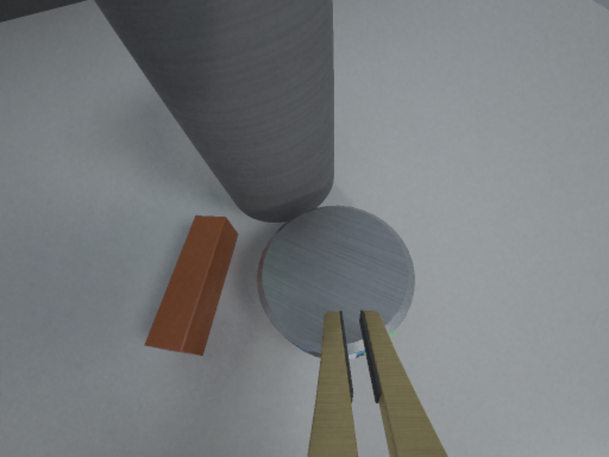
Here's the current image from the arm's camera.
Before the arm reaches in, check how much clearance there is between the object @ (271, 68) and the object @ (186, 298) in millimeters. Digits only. 15
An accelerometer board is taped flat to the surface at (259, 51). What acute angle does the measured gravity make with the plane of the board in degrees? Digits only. 2
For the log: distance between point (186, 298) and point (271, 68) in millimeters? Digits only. 128
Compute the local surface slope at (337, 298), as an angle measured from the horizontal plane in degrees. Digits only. 0
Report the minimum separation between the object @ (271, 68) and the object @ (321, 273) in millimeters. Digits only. 16
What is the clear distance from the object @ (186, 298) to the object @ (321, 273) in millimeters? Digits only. 33
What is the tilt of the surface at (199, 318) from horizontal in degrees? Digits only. 89
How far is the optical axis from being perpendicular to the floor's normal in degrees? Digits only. 59
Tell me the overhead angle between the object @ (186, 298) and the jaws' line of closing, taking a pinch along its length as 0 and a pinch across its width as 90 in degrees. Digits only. 81
